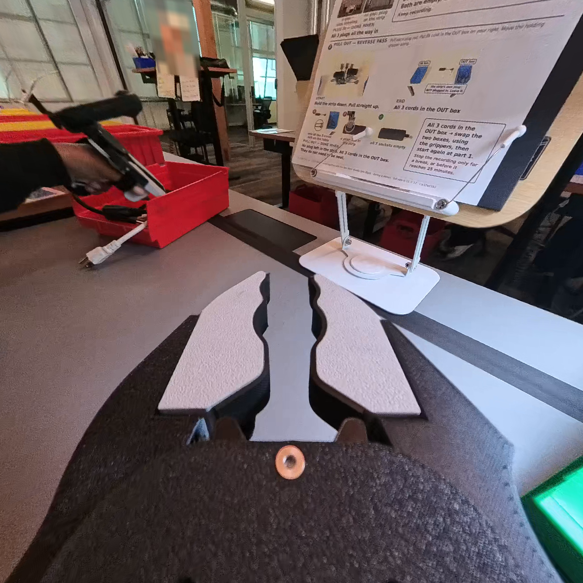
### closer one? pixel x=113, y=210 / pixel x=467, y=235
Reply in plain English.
Of pixel x=113, y=210 and pixel x=467, y=235, the lower depth value goes to pixel x=113, y=210.

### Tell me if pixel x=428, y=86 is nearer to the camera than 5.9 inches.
No.

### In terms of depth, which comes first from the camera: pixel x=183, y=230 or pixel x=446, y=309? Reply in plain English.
Weighing pixel x=183, y=230 against pixel x=446, y=309 for camera distance, the nearer is pixel x=446, y=309.

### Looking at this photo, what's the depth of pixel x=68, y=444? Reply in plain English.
The camera is separated from pixel x=68, y=444 by 9.0 inches.

